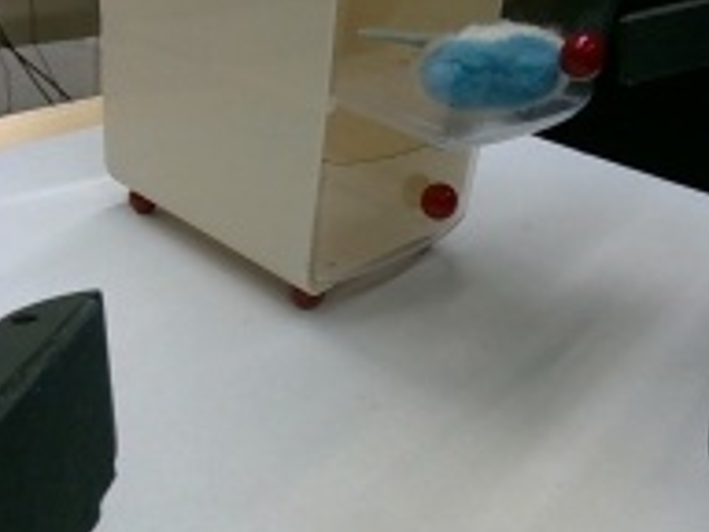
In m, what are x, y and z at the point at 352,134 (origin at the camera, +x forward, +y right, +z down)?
(0.341, -0.001, -0.056)

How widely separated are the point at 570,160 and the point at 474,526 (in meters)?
0.41

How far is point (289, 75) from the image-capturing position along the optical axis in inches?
12.95

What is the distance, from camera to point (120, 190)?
0.48 m

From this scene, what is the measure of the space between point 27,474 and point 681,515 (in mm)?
280

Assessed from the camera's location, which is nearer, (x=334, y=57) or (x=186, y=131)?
(x=334, y=57)

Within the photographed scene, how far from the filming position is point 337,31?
0.996 ft

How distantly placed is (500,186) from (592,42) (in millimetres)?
261

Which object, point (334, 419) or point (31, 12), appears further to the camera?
point (31, 12)

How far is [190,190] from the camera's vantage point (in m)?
0.40

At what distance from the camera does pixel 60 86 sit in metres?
1.52

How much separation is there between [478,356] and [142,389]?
152mm

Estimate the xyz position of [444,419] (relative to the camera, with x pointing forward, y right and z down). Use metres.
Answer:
(0.330, 0.037, 0.063)

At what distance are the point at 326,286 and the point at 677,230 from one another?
0.28m

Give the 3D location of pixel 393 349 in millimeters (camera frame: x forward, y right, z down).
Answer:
(368, 18, 38)

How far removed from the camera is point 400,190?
1.250 feet

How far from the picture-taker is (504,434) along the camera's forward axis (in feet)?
1.07

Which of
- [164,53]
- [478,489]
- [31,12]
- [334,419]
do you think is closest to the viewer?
[478,489]

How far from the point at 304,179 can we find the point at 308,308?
7.4cm

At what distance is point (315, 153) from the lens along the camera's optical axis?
335mm

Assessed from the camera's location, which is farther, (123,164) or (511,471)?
(123,164)

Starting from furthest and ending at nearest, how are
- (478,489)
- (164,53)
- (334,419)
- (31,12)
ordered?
(31,12) → (164,53) → (334,419) → (478,489)

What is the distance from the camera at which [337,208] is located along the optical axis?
35.6 centimetres
